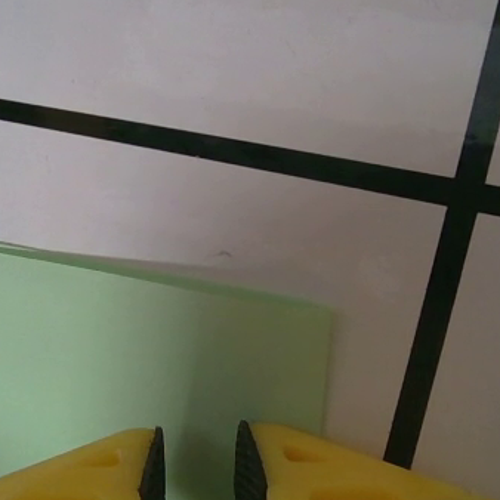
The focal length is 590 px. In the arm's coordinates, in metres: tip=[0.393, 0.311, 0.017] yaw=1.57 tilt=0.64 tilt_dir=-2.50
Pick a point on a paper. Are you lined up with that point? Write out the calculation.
Paper: at (59, 354)
Going straight down, the gripper lands at: (211, 450)
Gap right in the picture ≈ -0.030 m
Gap up in the picture ≈ 0.015 m
Picture right, in the arm's axes = (cos(yaw), sin(yaw)) = (cos(1.57), sin(1.57)) = (0.001, 1.000)
Picture up, in the arm's axes = (-sin(yaw), cos(yaw)) = (-1.000, 0.001)
Move = gap right × picture right + gap up × picture up = -0.030 × (0.001, 1.000) + 0.015 × (-1.000, 0.001) = (-0.015, -0.030) m
Goal = tip + move = (0.393, 0.311) + (-0.015, -0.030) = (0.378, 0.281) m
Length of the move = √((-0.015)² + (-0.030)²) = 0.034 m
Lined up (within 0.02 m)? 0.034 ≥ 0.02, so no
